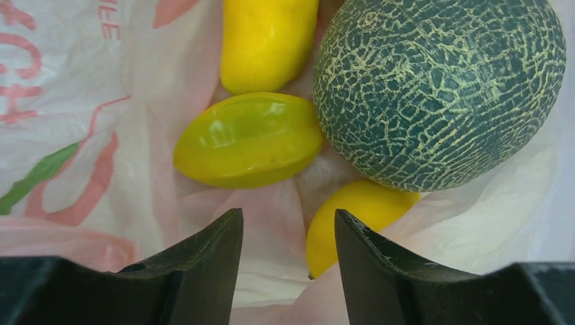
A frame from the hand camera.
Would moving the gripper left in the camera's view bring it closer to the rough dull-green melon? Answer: No
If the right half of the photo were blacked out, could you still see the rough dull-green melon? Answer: No
